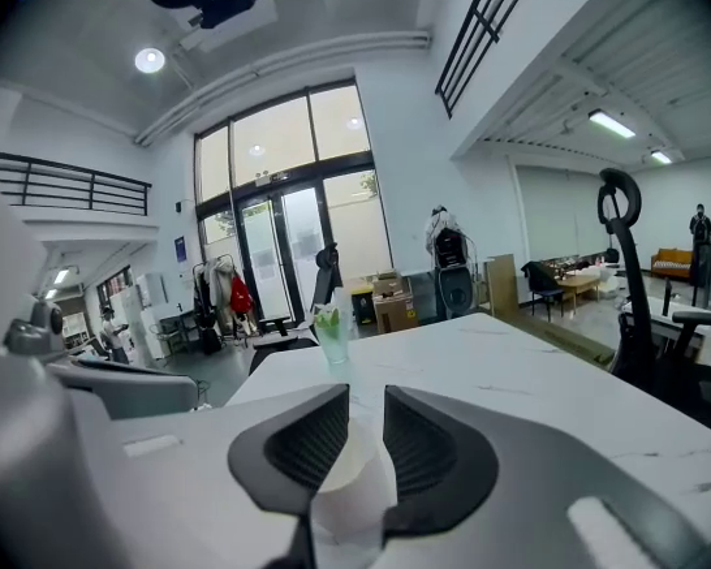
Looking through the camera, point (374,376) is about 0.382m away.
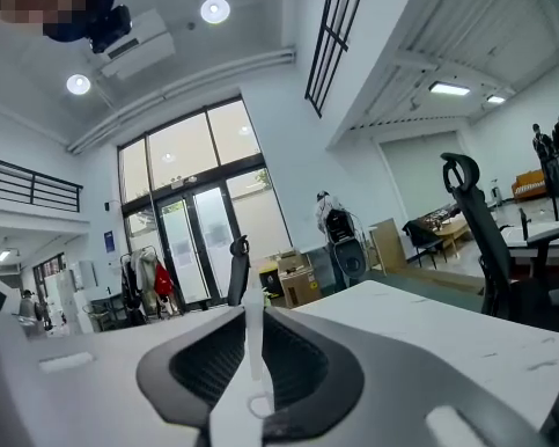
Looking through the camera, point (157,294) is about 2.527m away.
